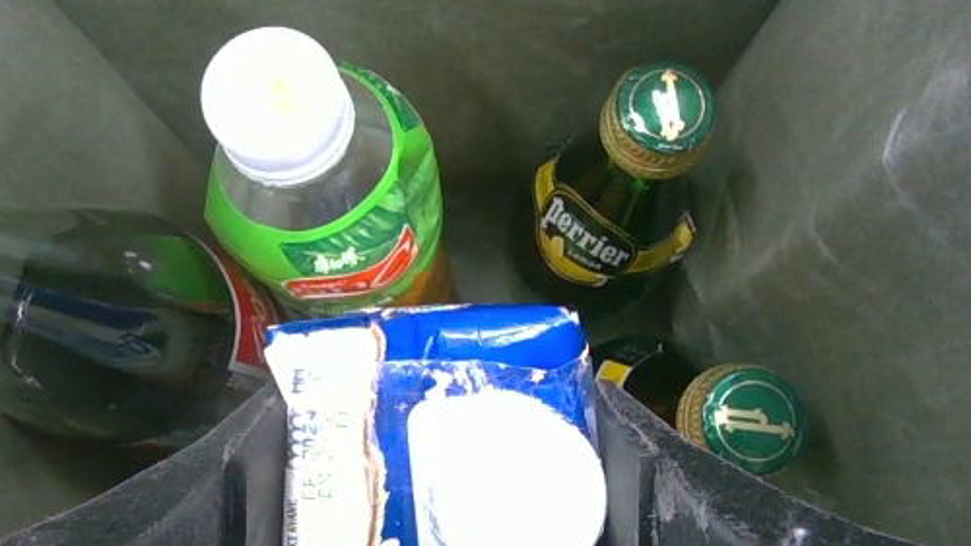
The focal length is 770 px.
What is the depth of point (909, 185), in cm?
14.5
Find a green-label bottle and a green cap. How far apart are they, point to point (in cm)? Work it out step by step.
Green-label bottle: pixel (602, 220), depth ≈ 23.7 cm
Green cap: pixel (740, 410), depth ≈ 17.8 cm
Offset across the image ≈ 5.5 cm
Depth offset = 23.7 − 17.8 = 5.9 cm
Total distance = √(offset across the image² + depth offset²) = √(5.5² + 5.9²) = 8.1 cm
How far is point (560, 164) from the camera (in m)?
0.25
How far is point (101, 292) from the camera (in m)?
0.16
